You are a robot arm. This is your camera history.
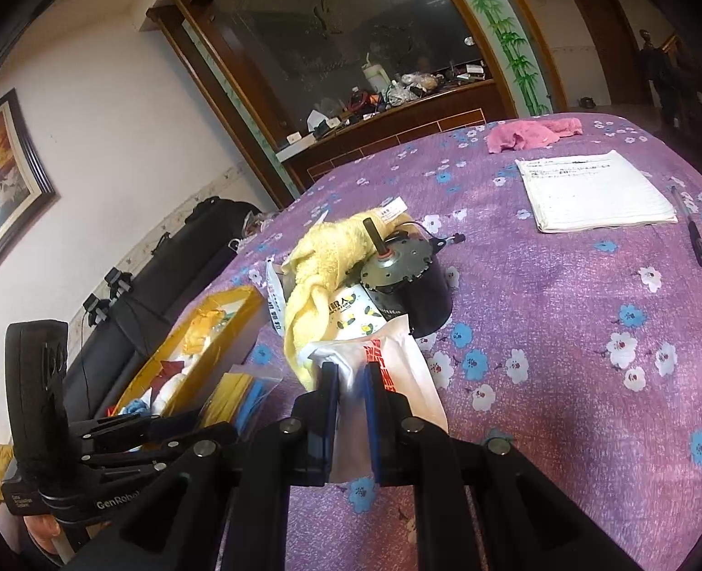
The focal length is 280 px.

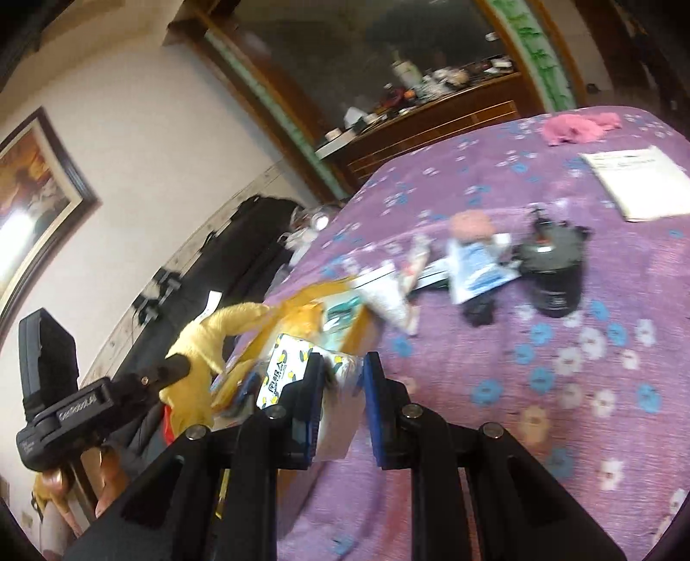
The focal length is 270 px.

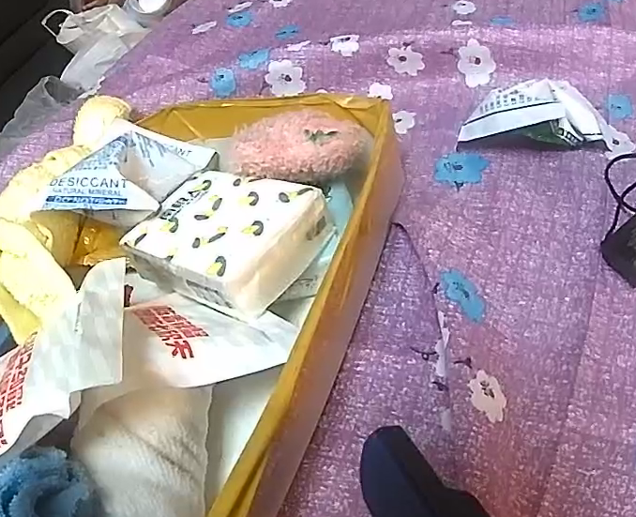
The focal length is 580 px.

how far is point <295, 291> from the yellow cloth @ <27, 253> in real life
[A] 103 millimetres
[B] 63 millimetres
[A]
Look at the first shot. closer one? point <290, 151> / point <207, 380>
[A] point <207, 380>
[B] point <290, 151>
[A]
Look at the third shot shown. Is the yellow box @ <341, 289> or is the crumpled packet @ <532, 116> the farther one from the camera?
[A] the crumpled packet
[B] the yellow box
[A]
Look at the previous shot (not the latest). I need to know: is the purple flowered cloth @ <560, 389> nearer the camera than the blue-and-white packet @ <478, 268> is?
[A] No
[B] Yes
[B]
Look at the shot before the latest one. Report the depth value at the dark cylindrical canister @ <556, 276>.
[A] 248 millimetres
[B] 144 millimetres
[B]
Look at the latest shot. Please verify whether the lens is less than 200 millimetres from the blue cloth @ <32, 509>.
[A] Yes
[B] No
[A]
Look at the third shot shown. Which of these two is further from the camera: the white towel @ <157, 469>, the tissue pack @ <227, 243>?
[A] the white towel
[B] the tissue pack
[B]
